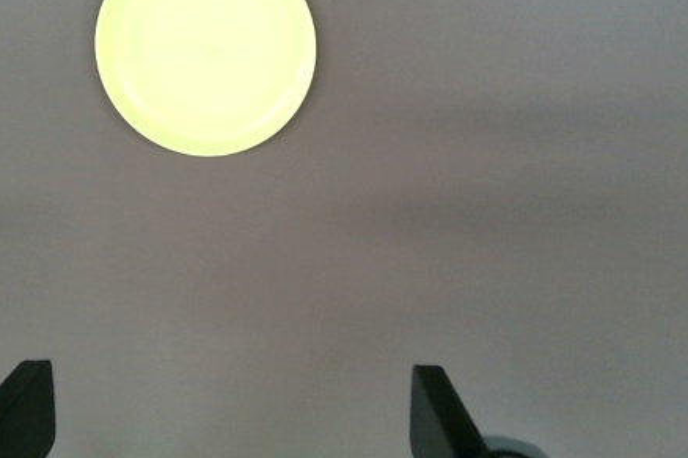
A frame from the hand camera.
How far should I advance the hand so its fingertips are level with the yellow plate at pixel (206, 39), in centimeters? The yellow plate at pixel (206, 39): 37.7 cm.
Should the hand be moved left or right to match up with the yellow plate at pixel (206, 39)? I'd say left.
